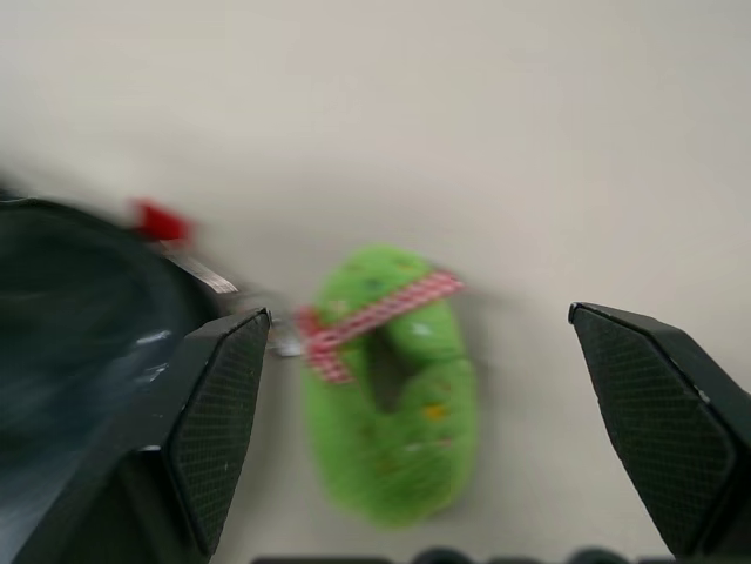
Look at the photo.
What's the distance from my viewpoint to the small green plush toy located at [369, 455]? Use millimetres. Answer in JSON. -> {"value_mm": 129}
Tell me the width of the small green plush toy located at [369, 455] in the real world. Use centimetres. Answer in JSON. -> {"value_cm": 5}
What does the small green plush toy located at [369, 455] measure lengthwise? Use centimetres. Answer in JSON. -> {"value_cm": 9}
